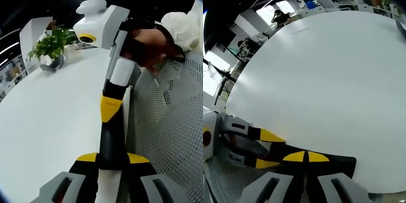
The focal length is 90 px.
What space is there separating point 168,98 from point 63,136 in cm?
19.7

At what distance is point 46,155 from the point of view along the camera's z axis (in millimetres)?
122

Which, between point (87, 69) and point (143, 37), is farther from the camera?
point (87, 69)

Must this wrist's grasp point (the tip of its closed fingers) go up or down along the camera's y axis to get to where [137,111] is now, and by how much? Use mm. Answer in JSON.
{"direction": "up", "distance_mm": 41}

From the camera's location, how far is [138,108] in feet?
0.58

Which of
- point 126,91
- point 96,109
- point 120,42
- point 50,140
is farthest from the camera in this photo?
point 126,91

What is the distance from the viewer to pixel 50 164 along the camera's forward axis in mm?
109

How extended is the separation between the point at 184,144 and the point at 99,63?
19.62 inches

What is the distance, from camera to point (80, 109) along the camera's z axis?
20.5 centimetres

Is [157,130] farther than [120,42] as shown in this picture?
Yes

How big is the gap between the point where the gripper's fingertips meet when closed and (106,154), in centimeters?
2.4

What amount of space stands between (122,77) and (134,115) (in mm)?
113

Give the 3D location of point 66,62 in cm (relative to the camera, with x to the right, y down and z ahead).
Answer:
(-25.5, -27.6, 56.4)

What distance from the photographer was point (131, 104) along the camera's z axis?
0.670 ft

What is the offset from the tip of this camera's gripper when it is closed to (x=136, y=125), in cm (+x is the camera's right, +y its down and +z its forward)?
(5.4, -1.3, 4.3)

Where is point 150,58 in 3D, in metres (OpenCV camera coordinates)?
(0.068, -0.065, 0.104)

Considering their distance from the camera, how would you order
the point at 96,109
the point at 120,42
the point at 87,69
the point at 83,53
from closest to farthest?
1. the point at 120,42
2. the point at 96,109
3. the point at 87,69
4. the point at 83,53

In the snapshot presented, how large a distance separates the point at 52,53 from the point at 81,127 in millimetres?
602

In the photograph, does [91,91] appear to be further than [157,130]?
Yes

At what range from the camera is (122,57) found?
0.283 ft

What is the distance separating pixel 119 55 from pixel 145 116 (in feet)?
0.38

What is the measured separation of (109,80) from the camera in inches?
3.96

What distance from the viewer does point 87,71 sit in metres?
0.39

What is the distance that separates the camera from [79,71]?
1.350ft

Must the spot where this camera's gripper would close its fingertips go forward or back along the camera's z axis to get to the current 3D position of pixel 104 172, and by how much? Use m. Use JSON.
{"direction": "back", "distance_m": 0.021}

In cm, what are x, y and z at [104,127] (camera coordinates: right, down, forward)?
(0.4, 3.8, 13.0)

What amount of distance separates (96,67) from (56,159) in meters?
0.40
